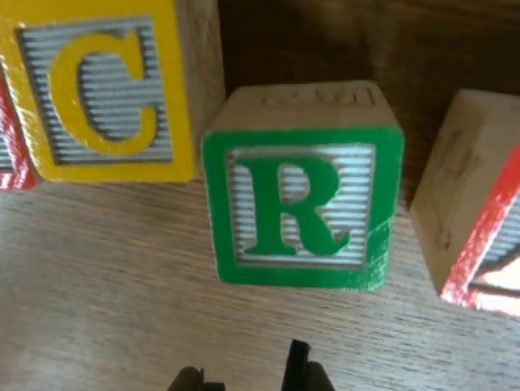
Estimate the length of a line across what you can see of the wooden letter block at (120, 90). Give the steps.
Real span ≈ 3.7 cm
Opposite edges: (11, 90), (223, 90)
Apparent span = 223 - 11 = 212 px
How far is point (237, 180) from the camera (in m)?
0.067
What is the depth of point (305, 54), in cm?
8.5
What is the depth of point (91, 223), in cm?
11.9
